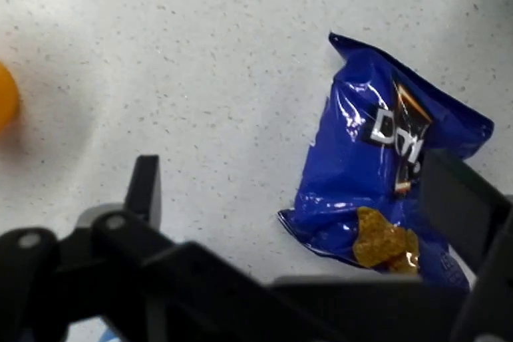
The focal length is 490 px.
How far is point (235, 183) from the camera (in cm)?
34.4
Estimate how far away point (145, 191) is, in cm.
13.4
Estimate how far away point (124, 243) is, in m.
0.103
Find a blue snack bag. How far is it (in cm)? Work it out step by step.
Position in the image: (392, 118)
Opposite edges: (368, 266), (422, 78)
Apparent size = √((422 - 368)² + (266 - 78)²) = 196 px
Physical size ≈ 11.7 cm
Depth = focal length × physical size / apparent size = 490 × 11.7 / 196 = 29.2 cm
